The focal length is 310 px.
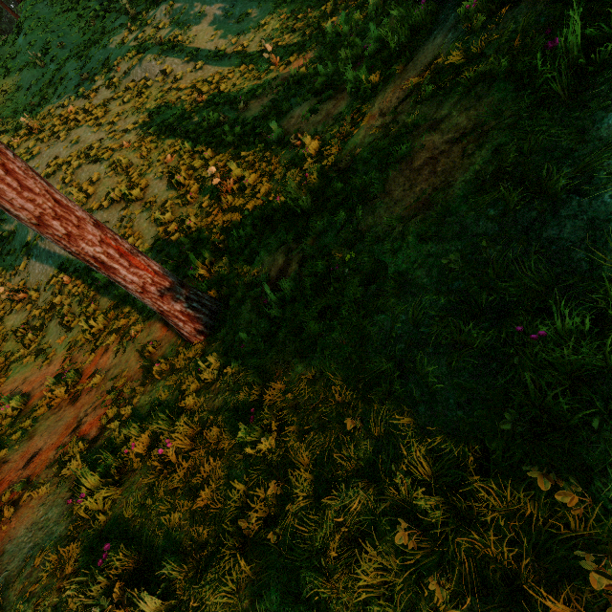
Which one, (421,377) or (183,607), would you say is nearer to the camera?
(421,377)

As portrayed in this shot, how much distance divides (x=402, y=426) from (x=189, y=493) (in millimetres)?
2392

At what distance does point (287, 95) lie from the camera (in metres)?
9.56

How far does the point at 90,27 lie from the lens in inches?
757

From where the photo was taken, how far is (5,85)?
19.4m

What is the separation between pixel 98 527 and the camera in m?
3.53

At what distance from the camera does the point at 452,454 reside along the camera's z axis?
1769 mm

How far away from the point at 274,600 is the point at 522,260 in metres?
2.89

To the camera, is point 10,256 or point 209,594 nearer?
point 209,594

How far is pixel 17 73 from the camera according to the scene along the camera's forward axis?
19328mm

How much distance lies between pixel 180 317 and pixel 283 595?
3937mm

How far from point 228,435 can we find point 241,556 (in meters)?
1.13

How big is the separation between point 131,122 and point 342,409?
1473 cm

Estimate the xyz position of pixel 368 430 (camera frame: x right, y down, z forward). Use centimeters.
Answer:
(48, 95, 233)

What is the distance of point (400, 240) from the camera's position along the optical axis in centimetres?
301

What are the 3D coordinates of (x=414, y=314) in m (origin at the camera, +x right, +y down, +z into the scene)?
(0.87, 0.07, 2.46)

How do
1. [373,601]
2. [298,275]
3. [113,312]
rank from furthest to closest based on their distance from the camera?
[113,312] > [298,275] > [373,601]

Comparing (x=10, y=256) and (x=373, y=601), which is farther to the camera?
(x=10, y=256)

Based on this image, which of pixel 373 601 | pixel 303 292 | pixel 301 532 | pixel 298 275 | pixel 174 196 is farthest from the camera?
pixel 174 196

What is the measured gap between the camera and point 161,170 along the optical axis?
33.7 ft

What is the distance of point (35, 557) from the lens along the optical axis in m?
3.55

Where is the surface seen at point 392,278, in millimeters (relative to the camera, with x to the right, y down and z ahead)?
(812, -256, 2871)

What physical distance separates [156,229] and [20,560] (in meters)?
7.58
